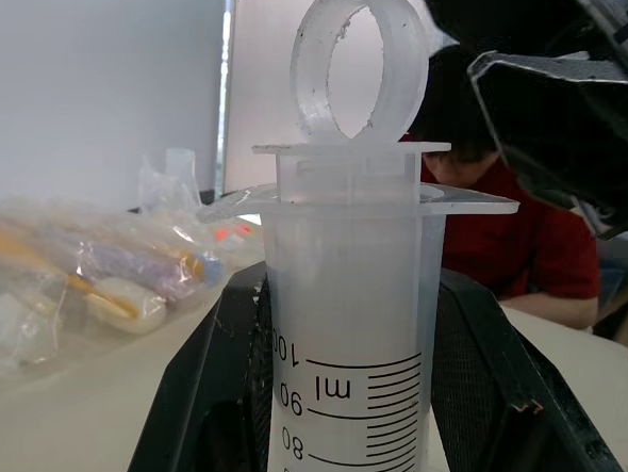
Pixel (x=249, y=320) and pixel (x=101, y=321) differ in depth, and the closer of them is pixel (x=249, y=320).
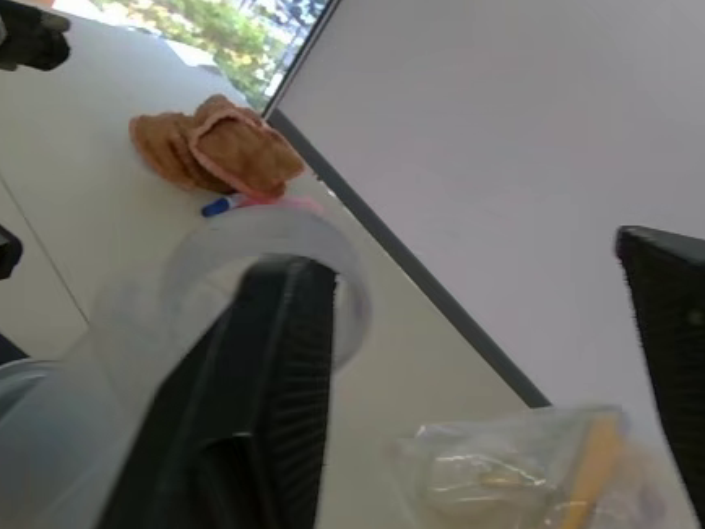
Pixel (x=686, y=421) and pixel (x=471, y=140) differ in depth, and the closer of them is pixel (x=686, y=421).
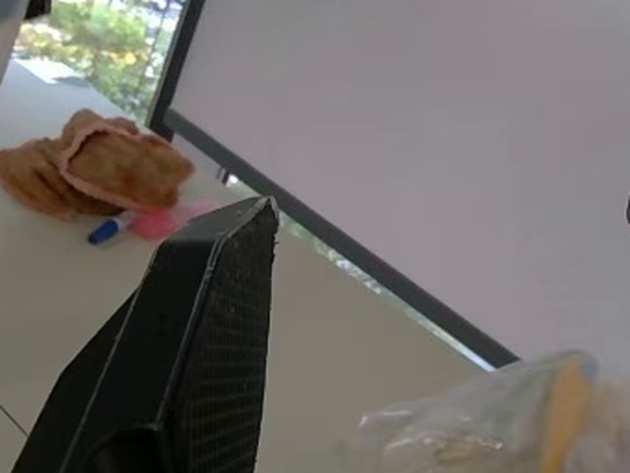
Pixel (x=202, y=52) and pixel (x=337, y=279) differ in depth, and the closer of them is pixel (x=337, y=279).
